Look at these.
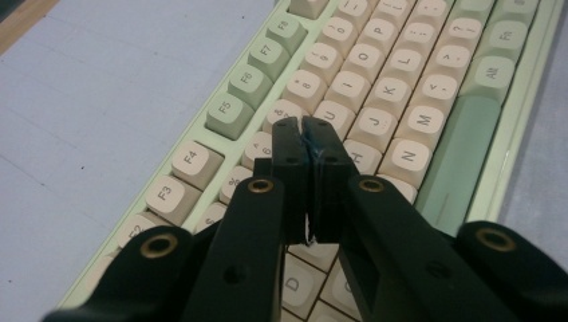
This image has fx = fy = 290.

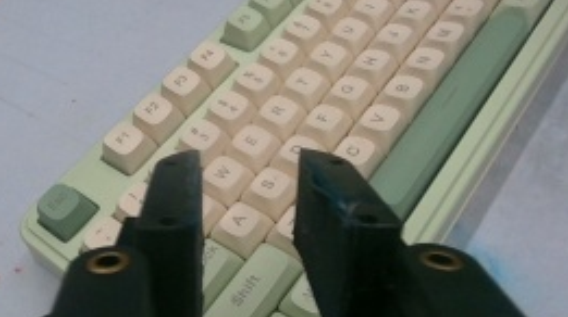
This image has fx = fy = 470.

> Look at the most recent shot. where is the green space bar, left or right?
Right
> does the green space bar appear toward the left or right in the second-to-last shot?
Right
